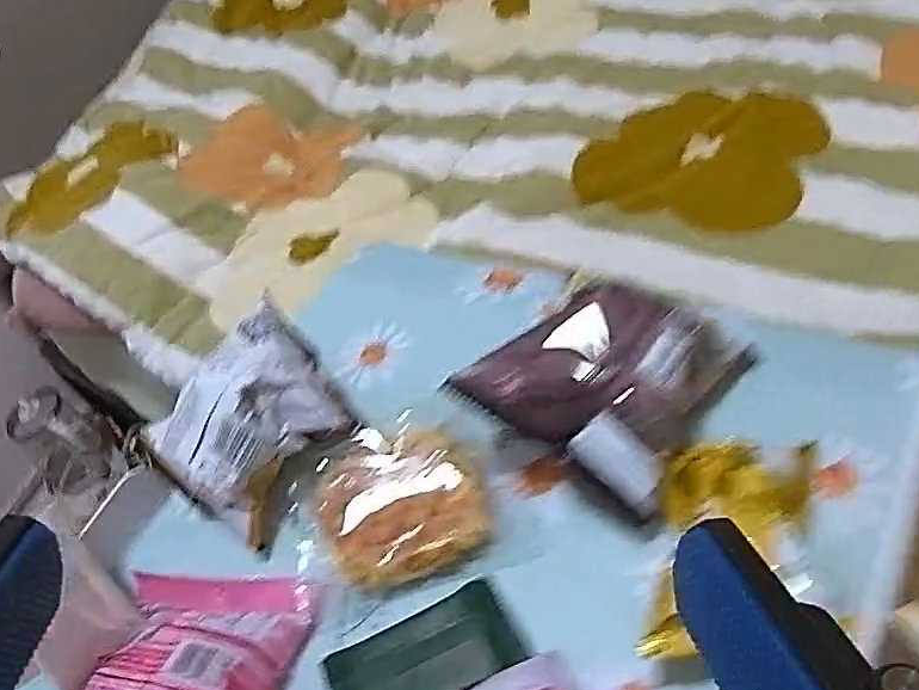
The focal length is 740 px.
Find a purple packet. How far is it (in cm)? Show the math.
Position in the image: (622, 368)
Opposite edges: (553, 446), (656, 296)
Span in the image = √((656 − 553)² + (446 − 296)²) = 182 px
Actual span ≈ 8.6 cm
Depth = focal length × actual span ÷ span in the image = 740 × 8.6 ÷ 182 = 35.0 cm
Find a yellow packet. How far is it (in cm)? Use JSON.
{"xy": [734, 481], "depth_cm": 27.7}
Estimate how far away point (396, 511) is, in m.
0.358
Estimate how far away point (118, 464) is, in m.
1.357
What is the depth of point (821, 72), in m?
0.739
